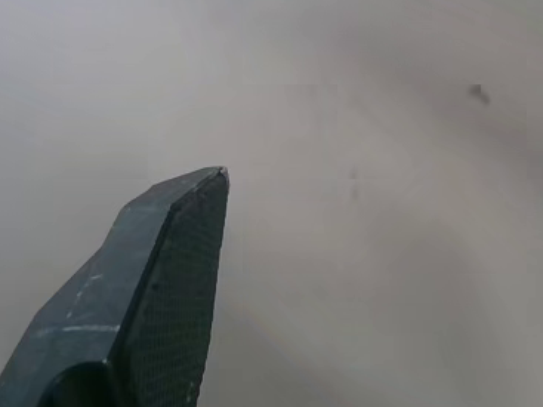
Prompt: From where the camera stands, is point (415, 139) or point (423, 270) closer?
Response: point (423, 270)

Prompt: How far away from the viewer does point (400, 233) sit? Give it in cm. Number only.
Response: 14.7

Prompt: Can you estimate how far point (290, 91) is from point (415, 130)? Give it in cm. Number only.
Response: 4.0

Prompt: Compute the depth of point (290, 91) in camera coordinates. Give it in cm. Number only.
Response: 17.8

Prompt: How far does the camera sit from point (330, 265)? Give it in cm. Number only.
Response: 14.2

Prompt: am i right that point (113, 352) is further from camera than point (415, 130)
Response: no

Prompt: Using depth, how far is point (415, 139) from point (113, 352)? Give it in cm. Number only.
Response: 12.4

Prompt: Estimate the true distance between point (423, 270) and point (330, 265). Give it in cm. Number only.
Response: 2.3

